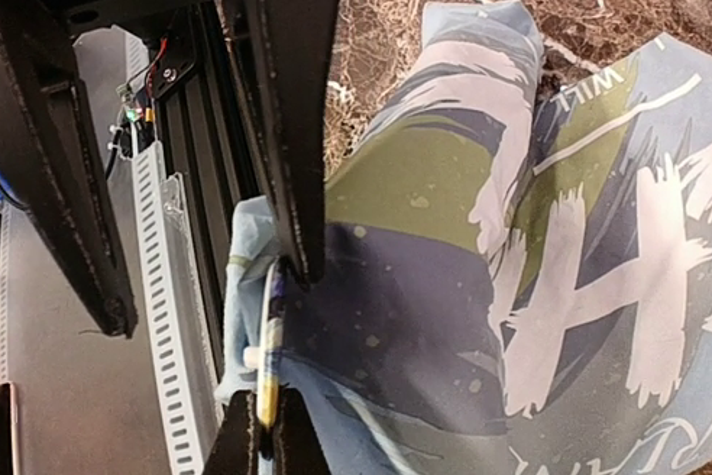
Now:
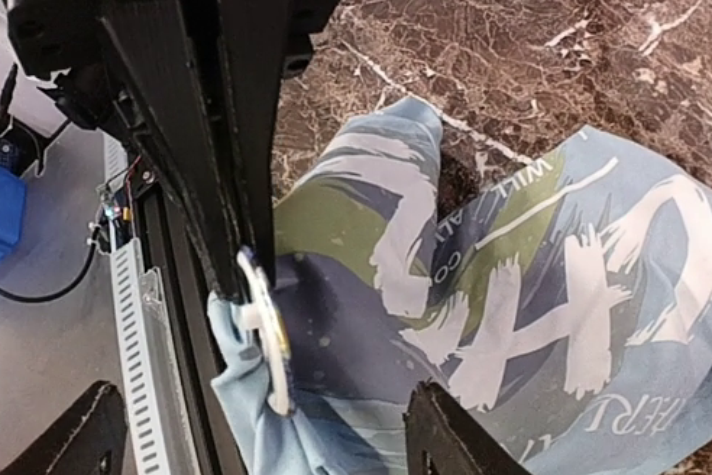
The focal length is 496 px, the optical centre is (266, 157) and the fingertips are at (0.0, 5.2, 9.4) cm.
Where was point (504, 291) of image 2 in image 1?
[566, 233]
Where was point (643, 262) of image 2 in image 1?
out of view
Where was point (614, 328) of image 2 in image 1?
[691, 299]
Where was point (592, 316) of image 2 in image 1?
[666, 279]
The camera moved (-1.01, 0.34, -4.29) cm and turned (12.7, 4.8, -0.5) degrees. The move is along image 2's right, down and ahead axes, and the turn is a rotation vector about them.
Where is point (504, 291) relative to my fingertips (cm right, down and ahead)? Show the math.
Match in image 1: (566, 233)
Lens distortion: too large to triangulate
Depth ≈ 23.2 cm
Right of the camera ≈ 12.4 cm
Down from the camera ≈ 7.0 cm
Offset = (right, down, depth) − fingertips = (12.4, 7.0, 23.2) − (0.0, 5.2, 9.4) = (12.4, 1.8, 13.8) cm
Is that point where the fingertips would close? no
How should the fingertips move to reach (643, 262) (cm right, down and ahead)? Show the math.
Match in image 1: out of view, so can't triangulate
Depth ≈ 17.7 cm
Right of the camera ≈ 17.2 cm
Down from the camera ≈ 4.8 cm
Offset = (right, down, depth) − fingertips = (17.2, 4.8, 17.7) − (0.0, 5.2, 9.4) = (17.2, -0.4, 8.3) cm
Is that point where the fingertips would close? no
